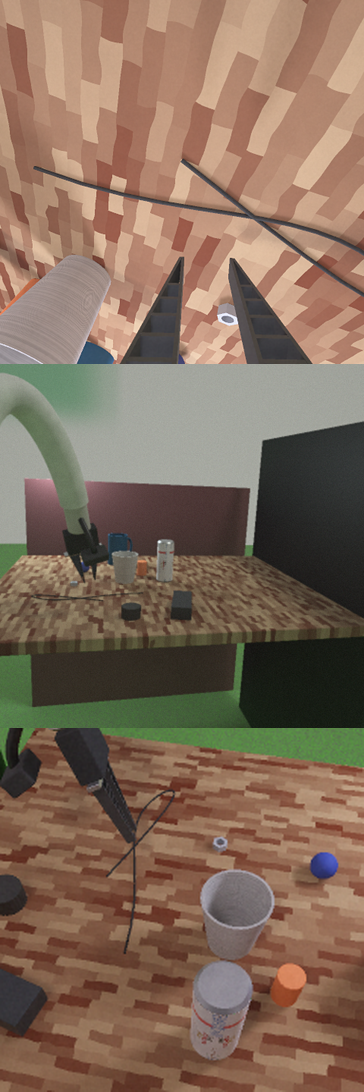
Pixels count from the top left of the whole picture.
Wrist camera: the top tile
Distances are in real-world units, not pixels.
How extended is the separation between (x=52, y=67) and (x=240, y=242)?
17.5cm

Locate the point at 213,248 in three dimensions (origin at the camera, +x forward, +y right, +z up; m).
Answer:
(0.198, 0.028, -0.056)

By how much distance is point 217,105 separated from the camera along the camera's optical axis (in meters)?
0.135

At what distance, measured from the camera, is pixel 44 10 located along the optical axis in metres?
0.136

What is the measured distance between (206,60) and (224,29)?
0.052 ft

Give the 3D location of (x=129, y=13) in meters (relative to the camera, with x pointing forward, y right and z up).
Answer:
(0.124, -0.026, 0.085)

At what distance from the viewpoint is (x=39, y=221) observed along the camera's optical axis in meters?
0.246

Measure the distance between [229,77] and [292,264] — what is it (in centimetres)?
14.7

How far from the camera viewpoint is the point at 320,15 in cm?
10.1

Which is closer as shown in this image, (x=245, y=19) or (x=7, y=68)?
(x=245, y=19)

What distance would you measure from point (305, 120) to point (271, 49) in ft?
0.132

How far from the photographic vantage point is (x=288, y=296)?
0.669 feet

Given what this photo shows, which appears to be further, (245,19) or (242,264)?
(242,264)

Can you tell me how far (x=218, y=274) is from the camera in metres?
0.214

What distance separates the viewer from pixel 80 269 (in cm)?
24.5

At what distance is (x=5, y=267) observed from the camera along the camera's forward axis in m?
0.324

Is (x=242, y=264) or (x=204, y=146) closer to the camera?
(x=204, y=146)
